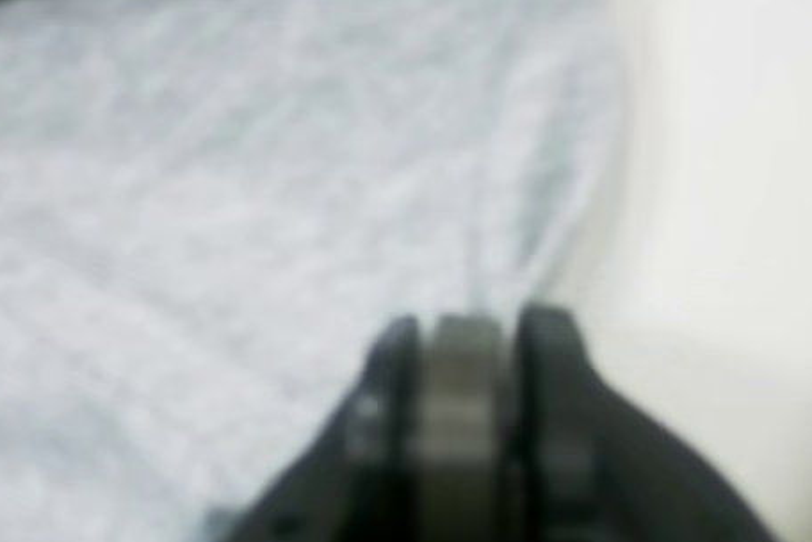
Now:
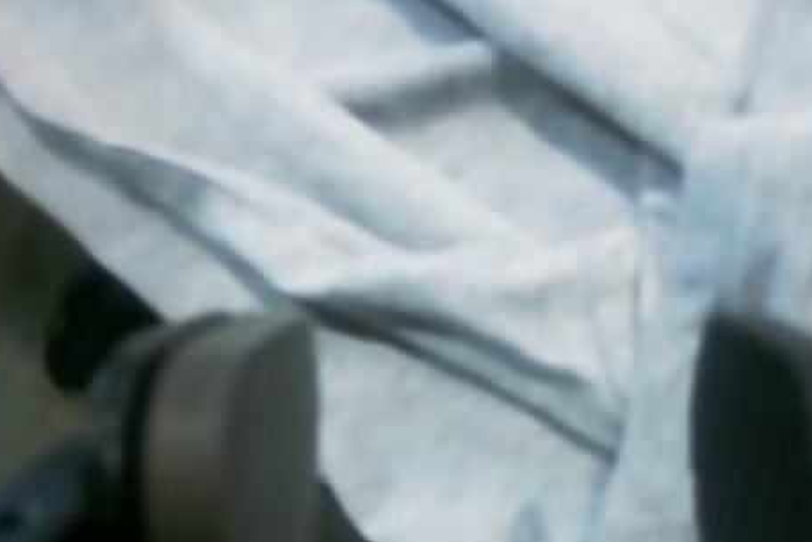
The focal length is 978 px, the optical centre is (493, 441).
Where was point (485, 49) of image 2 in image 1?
out of view
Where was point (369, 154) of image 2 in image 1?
out of view
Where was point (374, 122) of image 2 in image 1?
out of view
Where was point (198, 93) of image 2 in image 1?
out of view
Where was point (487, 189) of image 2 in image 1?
out of view
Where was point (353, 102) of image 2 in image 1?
out of view
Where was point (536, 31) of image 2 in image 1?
out of view
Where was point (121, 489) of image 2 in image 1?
on the gripper
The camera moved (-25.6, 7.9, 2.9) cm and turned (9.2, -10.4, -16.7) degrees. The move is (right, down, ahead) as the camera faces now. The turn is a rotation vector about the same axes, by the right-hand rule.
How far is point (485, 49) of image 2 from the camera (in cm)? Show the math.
In image 1: out of view, so can't triangulate
Estimated depth ≈ 22.3 cm
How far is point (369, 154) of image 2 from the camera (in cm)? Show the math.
In image 1: out of view, so can't triangulate
Estimated depth ≈ 23.0 cm
